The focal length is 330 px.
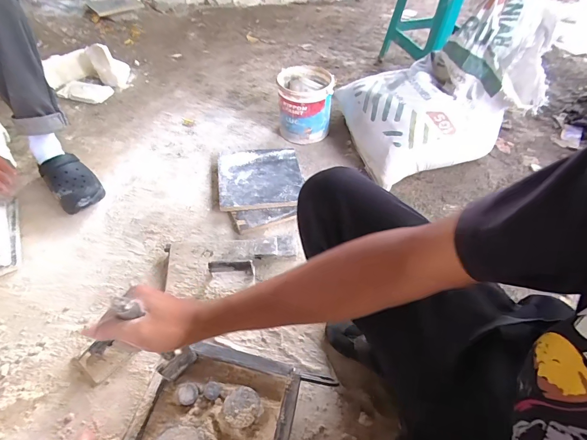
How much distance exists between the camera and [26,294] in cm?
74.4

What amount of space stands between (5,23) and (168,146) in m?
0.475

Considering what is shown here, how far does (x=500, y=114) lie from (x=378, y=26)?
1054mm

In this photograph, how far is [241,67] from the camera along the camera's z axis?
1.438 meters

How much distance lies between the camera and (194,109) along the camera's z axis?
47.53 inches

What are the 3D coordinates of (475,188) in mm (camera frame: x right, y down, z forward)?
(567, -99, 1032)

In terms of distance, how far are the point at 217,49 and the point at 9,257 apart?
123.6cm

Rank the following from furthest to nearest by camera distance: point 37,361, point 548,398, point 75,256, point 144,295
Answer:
point 75,256 → point 37,361 → point 144,295 → point 548,398

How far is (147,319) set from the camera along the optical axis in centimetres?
34.8

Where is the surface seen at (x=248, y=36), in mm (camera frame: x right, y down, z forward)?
(-216, -892, 1607)

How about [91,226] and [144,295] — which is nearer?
[144,295]

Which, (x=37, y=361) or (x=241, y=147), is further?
(x=241, y=147)

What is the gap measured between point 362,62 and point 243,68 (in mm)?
551

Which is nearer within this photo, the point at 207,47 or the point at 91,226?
the point at 91,226

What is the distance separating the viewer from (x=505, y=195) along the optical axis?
272mm

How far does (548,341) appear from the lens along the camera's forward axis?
0.256 meters

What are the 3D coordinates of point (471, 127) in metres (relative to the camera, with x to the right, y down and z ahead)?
(0.533, -0.277, 0.993)

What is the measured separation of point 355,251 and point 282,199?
598mm

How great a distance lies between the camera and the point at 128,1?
1726mm

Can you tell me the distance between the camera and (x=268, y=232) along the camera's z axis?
2.924 feet

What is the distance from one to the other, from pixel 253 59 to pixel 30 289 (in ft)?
3.976

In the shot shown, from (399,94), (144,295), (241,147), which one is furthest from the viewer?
(241,147)

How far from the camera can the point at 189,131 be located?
1.127m
